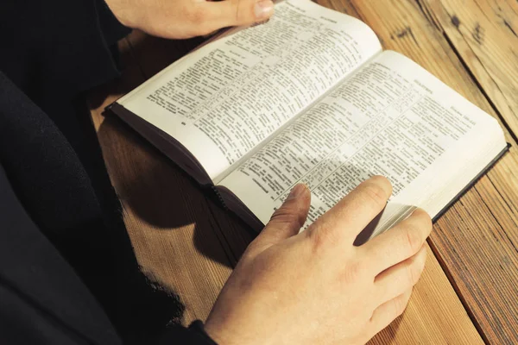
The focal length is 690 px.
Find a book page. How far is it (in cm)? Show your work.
Pixel: (374, 144)
Opposite edges: (221, 183), (493, 118)
Span in pixels = sqrt((493 - 221)^2 + (183 - 118)^2) = 280 px
True span ≈ 20.0 cm
Depth = focal length * true span / span in pixels = 690 * 20.0 / 280 = 49.3 cm
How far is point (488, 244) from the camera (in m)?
0.469
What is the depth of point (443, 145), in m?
0.486
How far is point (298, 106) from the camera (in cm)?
51.8
